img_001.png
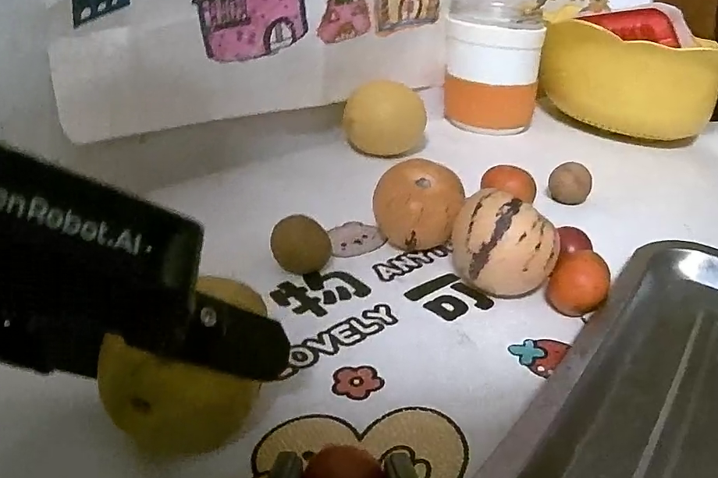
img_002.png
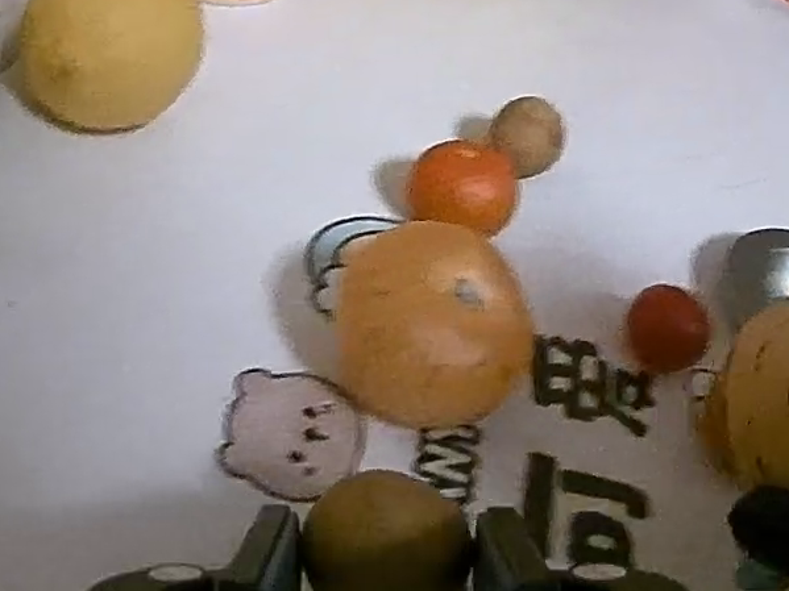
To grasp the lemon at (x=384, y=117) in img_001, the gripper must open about 6 centimetres.
